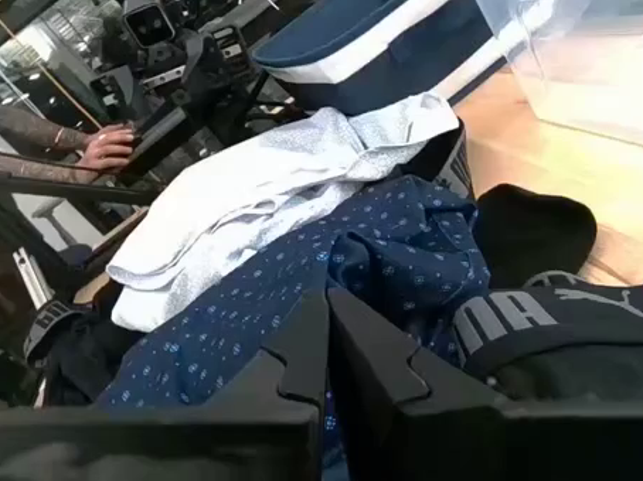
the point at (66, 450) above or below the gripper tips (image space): below
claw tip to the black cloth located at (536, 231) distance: 21.5 cm
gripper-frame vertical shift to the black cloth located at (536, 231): 4.3 cm down
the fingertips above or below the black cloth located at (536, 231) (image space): below
